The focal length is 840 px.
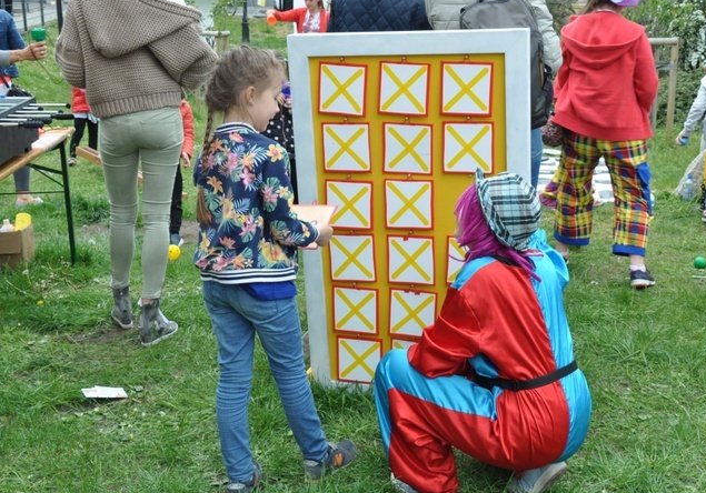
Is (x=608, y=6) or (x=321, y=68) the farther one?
(x=608, y=6)

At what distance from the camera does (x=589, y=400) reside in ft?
9.31

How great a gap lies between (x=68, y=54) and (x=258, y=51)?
148 cm

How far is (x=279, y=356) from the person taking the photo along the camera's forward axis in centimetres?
286

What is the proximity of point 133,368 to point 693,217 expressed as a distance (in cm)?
490

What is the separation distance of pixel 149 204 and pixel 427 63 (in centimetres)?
164

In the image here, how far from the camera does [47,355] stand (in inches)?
165

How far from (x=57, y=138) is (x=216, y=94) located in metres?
2.56

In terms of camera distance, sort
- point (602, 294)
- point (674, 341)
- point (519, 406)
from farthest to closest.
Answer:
point (602, 294)
point (674, 341)
point (519, 406)

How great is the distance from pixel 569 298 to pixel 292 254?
254 cm

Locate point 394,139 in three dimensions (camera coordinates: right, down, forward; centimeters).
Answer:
(16, -42, 325)

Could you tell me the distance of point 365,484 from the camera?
2958 millimetres

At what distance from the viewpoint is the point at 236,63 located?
269cm

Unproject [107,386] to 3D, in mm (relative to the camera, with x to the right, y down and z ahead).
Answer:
(-1114, 637, 3840)

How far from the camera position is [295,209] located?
3.01 metres

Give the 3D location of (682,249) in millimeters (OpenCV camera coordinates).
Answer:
(2376, 20, 6059)

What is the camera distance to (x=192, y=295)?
496 cm

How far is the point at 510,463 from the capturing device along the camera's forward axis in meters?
2.71

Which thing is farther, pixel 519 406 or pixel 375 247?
pixel 375 247

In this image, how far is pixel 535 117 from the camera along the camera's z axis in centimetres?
432

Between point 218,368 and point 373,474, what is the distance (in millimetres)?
1200

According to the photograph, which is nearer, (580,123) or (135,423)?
(135,423)

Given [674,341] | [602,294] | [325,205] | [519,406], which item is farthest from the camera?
[602,294]
